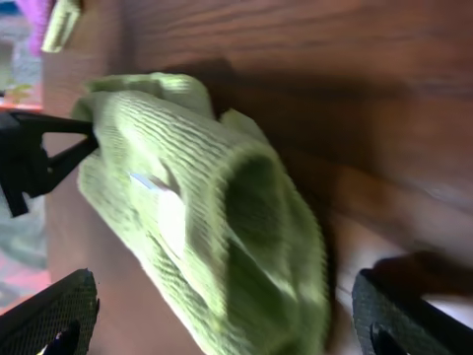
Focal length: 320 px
<question>How far left or right of the fingertips is the green cloth at 186,185?</question>
<answer>11 mm left</answer>
<question>How far ahead of the fingertips, in the direction they point, is the green cloth at 186,185?</question>
<answer>18 mm</answer>
<question>Which way, up or down in its own camera frame, should the end effector shift to point directly at the green cloth at 186,185?
A: down B: up</question>
<answer>B</answer>
